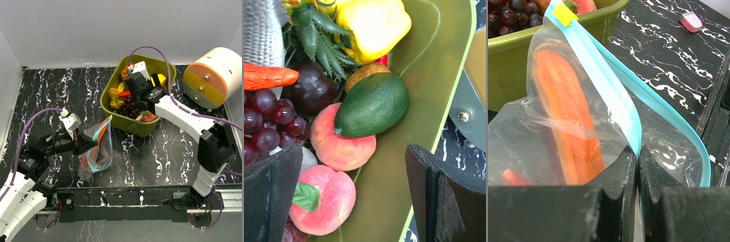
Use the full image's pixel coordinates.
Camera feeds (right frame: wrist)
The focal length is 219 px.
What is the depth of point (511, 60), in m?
0.238
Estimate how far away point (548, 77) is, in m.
0.162
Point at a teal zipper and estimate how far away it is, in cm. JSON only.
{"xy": [607, 96], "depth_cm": 12.2}
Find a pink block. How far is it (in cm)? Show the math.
Position in the image: (691, 21)
Edges: (682, 13), (699, 30)
Size in the image = √((699 - 682)² + (30 - 13)²) = 24 px
Real size ≈ 6.3 cm
Depth = focal length · real size / size in the image = 219 · 6.3 / 24 = 57.5 cm
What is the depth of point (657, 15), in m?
0.565
